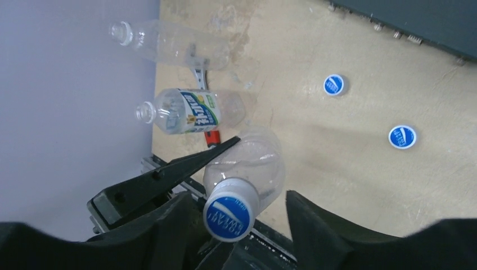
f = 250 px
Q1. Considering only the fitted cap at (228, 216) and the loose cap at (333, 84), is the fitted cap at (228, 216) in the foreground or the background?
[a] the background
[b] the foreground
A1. [b] the foreground

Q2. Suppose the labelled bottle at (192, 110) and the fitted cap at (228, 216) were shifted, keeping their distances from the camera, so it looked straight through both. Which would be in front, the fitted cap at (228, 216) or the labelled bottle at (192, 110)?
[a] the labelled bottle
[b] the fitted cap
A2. [b] the fitted cap

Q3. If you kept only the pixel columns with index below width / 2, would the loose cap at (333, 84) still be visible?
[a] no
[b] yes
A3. [a] no

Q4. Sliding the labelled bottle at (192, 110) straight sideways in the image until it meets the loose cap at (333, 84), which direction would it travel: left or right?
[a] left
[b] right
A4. [b] right

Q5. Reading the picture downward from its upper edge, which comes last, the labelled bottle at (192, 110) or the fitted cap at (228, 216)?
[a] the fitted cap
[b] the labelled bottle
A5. [a] the fitted cap

